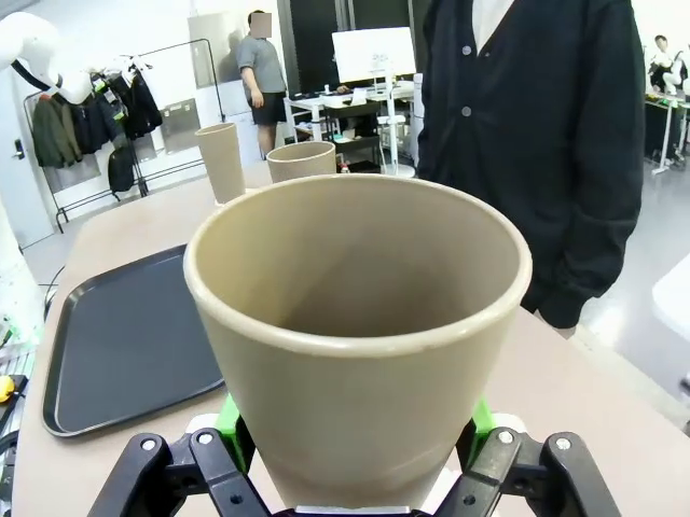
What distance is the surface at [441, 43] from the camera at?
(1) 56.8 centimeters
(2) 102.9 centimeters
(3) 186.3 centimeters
1
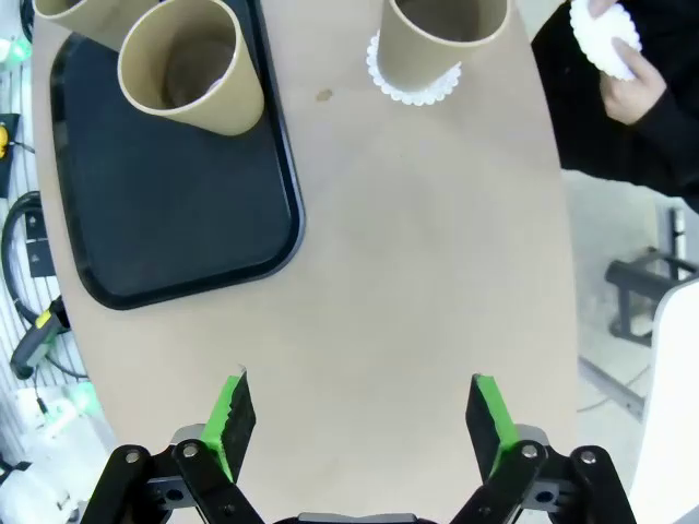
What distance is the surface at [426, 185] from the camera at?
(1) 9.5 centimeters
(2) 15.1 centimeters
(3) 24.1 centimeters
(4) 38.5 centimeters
4
